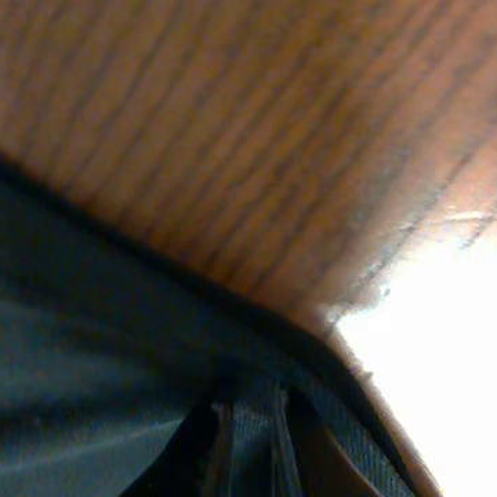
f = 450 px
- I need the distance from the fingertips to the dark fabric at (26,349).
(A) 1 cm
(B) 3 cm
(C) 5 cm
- (C) 5 cm
